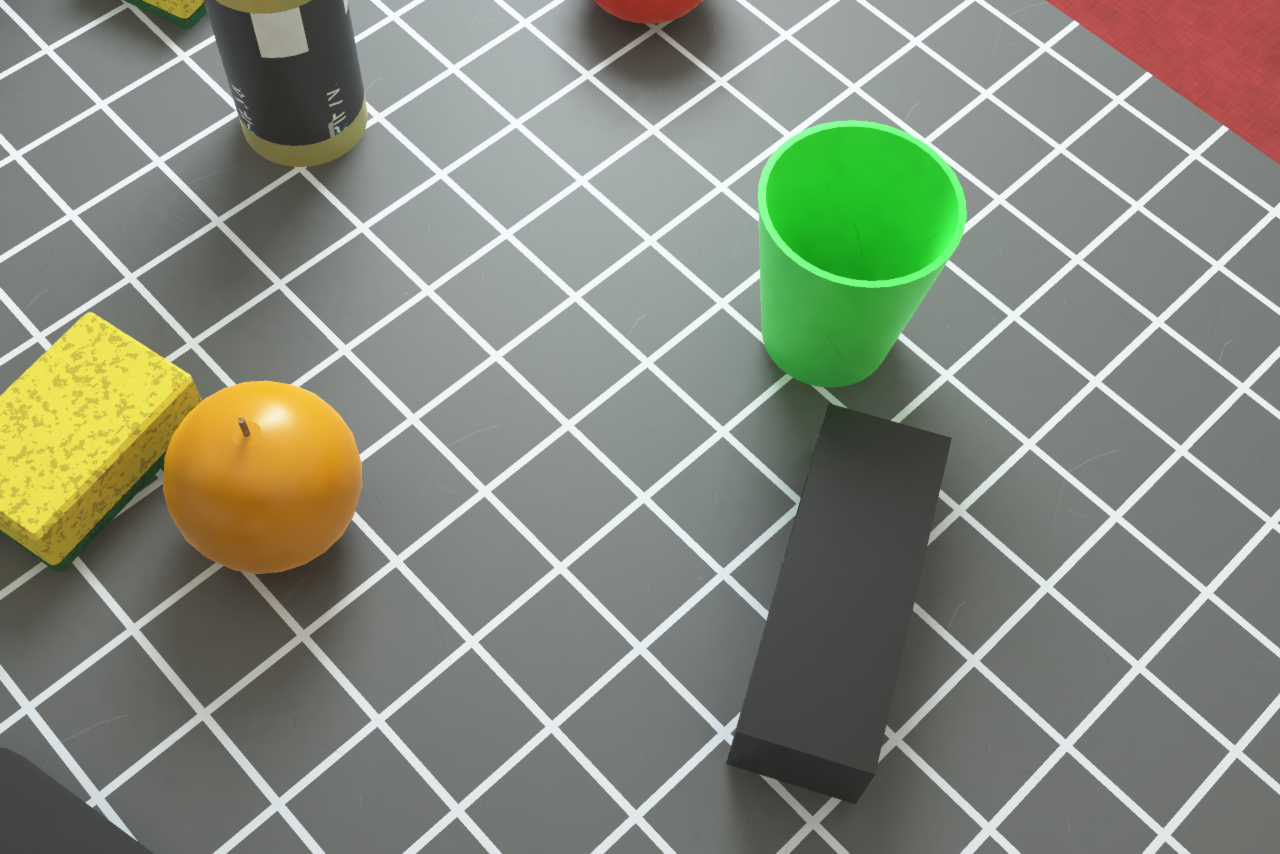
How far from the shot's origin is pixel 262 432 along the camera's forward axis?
0.525m

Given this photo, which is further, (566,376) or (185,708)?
(566,376)

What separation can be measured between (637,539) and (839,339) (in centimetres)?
11.4

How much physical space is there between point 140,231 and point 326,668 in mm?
229

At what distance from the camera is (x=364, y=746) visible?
0.540 meters

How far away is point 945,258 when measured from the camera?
545mm

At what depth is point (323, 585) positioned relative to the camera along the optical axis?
57.0cm

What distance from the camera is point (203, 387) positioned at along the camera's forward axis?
61.2 cm

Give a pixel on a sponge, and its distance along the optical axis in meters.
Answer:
(84, 437), 0.561 meters

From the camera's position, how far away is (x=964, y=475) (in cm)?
60.6

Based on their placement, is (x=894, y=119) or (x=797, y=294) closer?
(x=797, y=294)

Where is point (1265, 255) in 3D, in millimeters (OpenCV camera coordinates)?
(289, -79, 669)

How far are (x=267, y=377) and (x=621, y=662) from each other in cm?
19.7

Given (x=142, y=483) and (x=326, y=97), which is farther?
(x=326, y=97)

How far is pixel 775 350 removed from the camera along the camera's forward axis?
61.9 centimetres

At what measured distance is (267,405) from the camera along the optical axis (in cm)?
53.3

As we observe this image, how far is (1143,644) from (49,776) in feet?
1.369

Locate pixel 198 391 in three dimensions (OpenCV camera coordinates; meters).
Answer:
(-0.187, -0.015, 0.611)
